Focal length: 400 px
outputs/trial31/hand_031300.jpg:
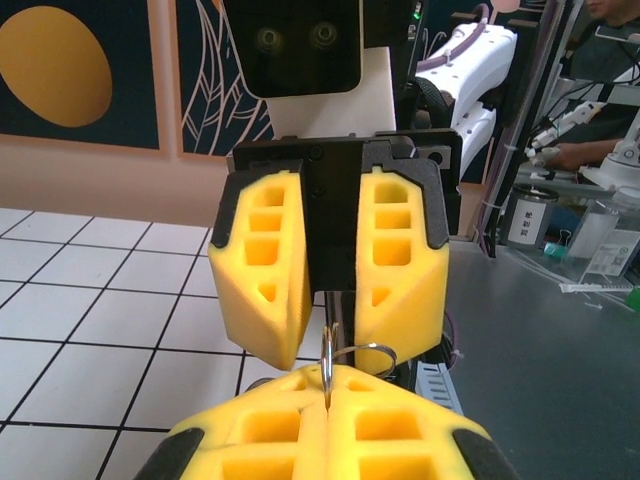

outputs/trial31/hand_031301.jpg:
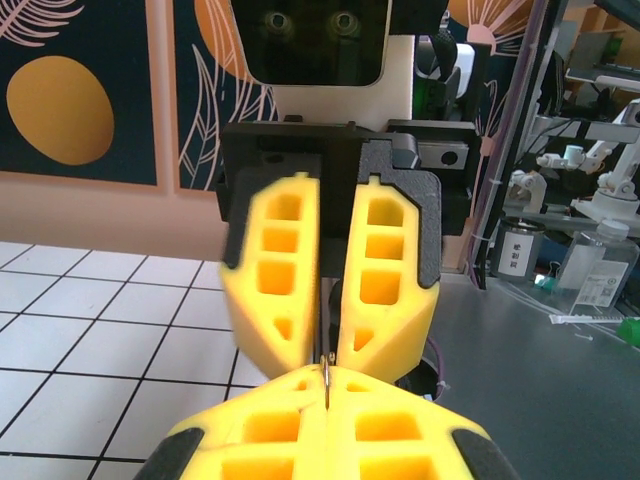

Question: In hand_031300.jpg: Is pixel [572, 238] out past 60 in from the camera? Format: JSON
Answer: {"result": false}

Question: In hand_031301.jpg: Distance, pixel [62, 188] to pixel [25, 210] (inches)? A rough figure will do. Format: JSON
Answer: {"result_in": 4}

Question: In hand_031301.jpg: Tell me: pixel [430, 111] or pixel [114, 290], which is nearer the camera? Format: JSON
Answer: {"result": "pixel [430, 111]"}

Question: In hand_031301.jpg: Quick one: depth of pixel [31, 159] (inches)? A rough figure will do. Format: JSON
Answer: {"result_in": 28}

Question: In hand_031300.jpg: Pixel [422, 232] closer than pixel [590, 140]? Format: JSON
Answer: {"result": true}

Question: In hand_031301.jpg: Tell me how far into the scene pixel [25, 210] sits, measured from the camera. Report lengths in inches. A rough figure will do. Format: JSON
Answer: {"result_in": 29}

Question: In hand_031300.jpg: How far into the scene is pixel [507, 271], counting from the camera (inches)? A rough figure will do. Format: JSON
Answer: {"result_in": 27}

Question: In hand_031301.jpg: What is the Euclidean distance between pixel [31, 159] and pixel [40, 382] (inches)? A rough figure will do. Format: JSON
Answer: {"result_in": 18}

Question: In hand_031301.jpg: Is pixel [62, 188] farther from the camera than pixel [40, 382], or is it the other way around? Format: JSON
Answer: {"result": "pixel [62, 188]"}

